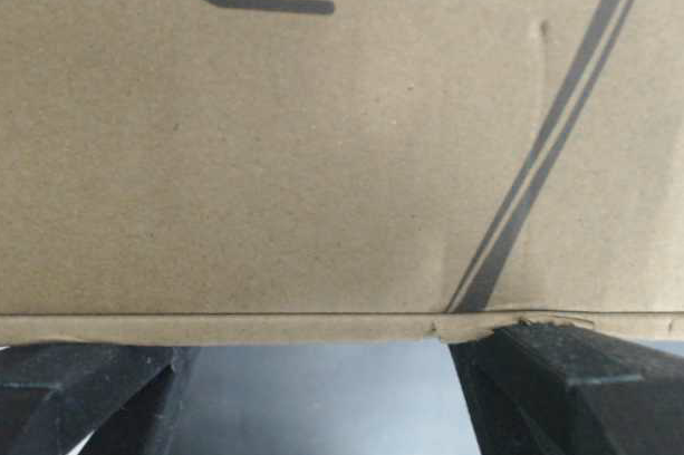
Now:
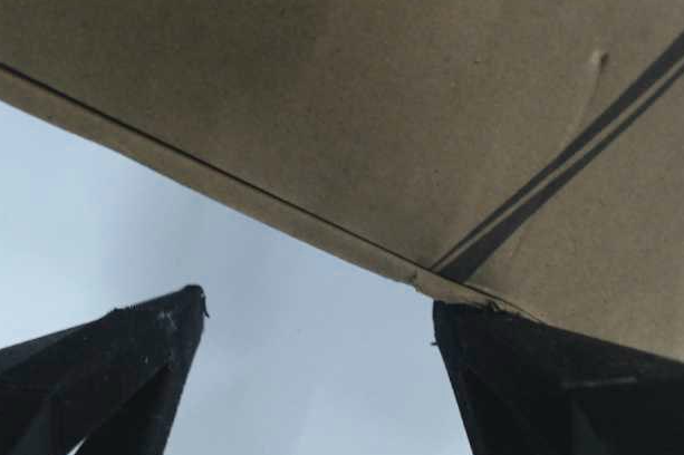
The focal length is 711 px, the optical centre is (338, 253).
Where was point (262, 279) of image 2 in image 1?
out of view
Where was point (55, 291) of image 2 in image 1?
out of view
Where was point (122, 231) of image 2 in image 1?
out of view
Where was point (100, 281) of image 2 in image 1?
out of view
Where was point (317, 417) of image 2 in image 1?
out of view
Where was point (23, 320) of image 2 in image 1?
out of view
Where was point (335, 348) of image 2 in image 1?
out of view
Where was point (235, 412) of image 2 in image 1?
out of view
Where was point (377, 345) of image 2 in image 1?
out of view
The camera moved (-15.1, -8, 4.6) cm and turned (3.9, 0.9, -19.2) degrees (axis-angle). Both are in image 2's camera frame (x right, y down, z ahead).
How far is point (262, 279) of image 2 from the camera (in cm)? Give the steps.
In image 1: out of view, so can't triangulate
Estimated depth ≈ 22.0 cm
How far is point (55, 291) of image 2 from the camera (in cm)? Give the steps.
In image 1: out of view, so can't triangulate
Estimated depth ≈ 21.1 cm
